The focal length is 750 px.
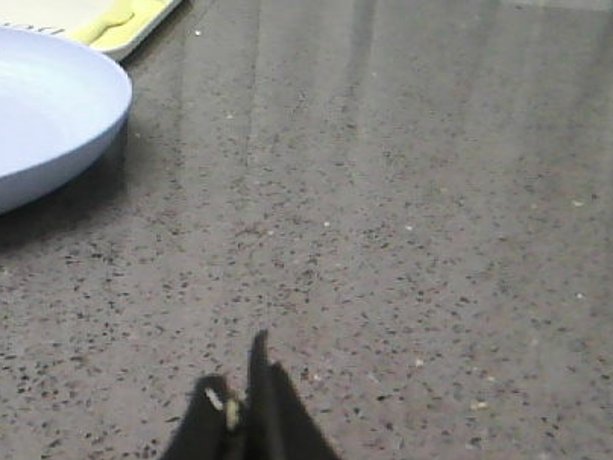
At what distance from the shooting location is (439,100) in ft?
1.53

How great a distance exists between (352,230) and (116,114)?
11.2cm

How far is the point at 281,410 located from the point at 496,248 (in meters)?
0.23

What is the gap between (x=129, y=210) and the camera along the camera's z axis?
30.9 cm

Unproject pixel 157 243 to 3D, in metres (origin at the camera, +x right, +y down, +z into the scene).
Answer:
(-0.059, 0.005, 0.289)

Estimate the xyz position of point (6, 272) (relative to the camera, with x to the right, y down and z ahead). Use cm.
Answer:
(-10.8, 1.5, 26.1)

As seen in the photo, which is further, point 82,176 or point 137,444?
point 82,176

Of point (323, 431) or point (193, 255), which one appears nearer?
point (323, 431)

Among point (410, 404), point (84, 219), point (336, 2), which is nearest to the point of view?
point (410, 404)

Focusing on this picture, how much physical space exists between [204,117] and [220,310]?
0.18 metres

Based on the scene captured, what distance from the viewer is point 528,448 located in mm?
217

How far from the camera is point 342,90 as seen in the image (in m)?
0.47

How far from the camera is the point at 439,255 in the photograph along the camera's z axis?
0.30 meters

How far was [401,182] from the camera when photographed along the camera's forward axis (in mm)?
360

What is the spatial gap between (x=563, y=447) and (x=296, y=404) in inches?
5.66

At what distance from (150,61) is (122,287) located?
0.26 m

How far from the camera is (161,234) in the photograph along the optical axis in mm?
295

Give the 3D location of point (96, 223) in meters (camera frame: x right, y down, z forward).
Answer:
(-0.085, -0.002, 0.297)

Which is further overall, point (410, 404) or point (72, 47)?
point (72, 47)

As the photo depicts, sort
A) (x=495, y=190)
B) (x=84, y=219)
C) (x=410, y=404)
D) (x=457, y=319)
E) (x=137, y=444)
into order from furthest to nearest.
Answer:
(x=495, y=190), (x=84, y=219), (x=457, y=319), (x=410, y=404), (x=137, y=444)

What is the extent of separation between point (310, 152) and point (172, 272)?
0.13 m

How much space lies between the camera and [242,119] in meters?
0.41

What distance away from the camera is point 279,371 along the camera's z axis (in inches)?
4.43
